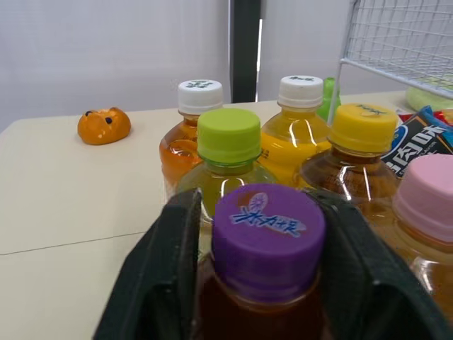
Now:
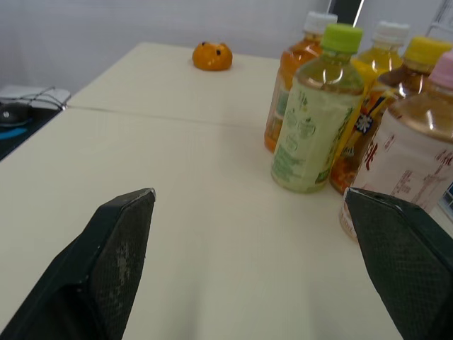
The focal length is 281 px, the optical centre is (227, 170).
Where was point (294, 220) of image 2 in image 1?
out of view
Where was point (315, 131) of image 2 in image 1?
hidden
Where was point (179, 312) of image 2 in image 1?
out of view
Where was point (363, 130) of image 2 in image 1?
hidden
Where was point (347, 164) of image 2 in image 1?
hidden
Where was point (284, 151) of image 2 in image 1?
hidden
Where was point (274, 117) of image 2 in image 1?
hidden
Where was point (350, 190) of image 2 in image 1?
on the gripper
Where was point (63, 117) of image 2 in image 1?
out of view
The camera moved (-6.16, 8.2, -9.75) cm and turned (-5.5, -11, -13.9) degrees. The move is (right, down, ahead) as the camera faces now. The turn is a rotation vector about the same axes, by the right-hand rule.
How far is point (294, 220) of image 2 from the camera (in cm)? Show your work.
Match in image 1: out of view, so can't triangulate
Estimated depth: about 27.8 cm
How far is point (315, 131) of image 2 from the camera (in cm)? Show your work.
Match in image 1: hidden, so can't triangulate
Estimated depth: about 25.6 cm
